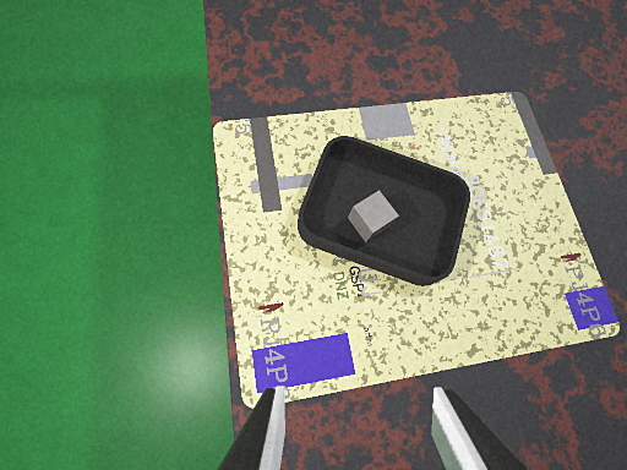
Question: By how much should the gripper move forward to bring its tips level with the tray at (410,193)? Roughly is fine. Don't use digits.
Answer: thirty-seven centimetres

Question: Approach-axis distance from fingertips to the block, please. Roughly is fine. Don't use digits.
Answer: thirty-one centimetres

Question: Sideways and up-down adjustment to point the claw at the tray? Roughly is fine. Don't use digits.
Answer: ten centimetres to the right / four centimetres up

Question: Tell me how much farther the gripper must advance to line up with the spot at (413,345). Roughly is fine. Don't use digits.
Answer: twenty-nine centimetres

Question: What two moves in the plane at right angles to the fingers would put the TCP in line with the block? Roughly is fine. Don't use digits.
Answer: five centimetres to the right / two centimetres up

